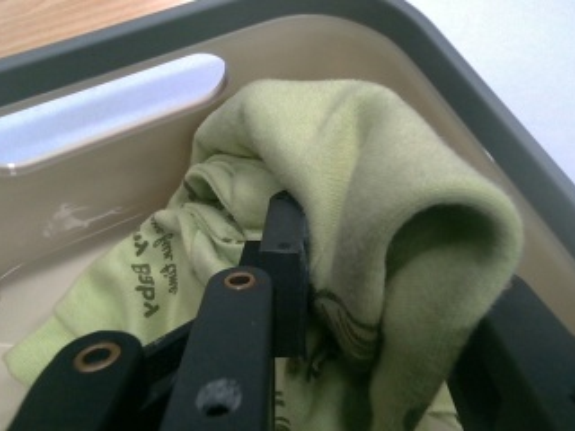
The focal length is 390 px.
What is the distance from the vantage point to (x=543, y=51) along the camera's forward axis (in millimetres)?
238

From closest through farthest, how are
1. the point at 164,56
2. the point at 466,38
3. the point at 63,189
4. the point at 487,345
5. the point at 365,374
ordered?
the point at 487,345
the point at 365,374
the point at 164,56
the point at 63,189
the point at 466,38

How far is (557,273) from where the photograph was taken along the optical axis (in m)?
0.100

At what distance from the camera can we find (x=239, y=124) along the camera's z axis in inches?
4.12

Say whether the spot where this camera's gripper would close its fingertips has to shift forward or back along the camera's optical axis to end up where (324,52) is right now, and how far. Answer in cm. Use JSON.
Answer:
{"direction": "forward", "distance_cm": 2.2}

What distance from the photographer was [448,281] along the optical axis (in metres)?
0.064

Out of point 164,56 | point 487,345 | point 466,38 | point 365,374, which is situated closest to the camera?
point 487,345

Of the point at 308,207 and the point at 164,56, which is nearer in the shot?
the point at 308,207

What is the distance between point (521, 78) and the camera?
0.229m

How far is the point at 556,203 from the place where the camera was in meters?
0.094

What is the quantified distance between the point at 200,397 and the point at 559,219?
9.4 centimetres

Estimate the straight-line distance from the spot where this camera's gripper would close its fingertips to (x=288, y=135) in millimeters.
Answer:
33

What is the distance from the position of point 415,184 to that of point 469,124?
0.060 metres

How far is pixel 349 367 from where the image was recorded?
0.289 ft

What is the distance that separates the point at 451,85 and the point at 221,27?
0.235 ft

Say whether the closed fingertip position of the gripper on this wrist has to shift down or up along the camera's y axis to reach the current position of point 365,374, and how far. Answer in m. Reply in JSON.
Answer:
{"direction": "down", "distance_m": 0.033}

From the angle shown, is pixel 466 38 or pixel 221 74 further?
pixel 466 38

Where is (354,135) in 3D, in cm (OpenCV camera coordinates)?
(1.5, -1.7, 8.3)

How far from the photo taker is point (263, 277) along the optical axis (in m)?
0.073

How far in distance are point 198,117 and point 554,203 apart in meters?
0.119

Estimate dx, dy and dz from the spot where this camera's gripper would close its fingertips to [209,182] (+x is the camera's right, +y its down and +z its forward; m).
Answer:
(-0.040, -0.013, 0.018)

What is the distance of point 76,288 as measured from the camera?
0.146 meters

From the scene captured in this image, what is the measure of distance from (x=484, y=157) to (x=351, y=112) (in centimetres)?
4.7

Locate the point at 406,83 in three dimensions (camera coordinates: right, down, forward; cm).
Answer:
(3.9, -4.3, 12.4)

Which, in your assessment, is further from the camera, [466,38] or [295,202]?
[466,38]

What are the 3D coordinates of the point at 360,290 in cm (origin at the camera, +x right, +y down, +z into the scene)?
(1.4, 1.4, 7.4)
